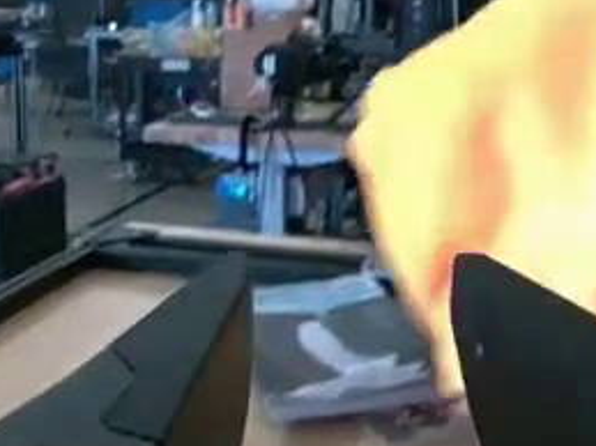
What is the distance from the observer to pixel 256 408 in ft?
1.733

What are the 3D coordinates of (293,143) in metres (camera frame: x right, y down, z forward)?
(-0.017, -0.273, 2.523)

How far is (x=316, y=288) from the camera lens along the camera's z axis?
28.34 inches

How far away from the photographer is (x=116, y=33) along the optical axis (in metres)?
5.324

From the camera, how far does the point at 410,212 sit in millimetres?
273

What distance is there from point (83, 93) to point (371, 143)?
17.791ft

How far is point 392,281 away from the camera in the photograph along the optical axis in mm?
730

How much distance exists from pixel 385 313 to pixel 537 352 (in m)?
0.580

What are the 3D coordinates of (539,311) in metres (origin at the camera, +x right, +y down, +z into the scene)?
(0.027, 0.010, 0.086)

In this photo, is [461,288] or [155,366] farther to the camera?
[461,288]

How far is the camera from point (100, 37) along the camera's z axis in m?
5.326

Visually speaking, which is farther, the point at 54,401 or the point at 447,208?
the point at 447,208

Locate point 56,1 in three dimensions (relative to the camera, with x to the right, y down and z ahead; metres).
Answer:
(-1.765, -1.621, 5.286)

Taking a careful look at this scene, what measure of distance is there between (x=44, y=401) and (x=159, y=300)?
0.685 m

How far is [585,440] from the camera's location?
71 mm

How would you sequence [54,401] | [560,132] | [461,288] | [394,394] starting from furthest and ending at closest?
[394,394] > [560,132] > [461,288] > [54,401]

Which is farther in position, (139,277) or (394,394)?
(139,277)

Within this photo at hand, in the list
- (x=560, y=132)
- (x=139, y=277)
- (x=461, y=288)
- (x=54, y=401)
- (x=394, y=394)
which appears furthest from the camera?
(x=139, y=277)

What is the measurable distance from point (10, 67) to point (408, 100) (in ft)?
17.813

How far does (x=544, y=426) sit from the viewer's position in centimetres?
8.0

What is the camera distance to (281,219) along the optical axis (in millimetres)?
2662

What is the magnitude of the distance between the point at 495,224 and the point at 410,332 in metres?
0.369

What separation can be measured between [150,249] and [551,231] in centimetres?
64.7
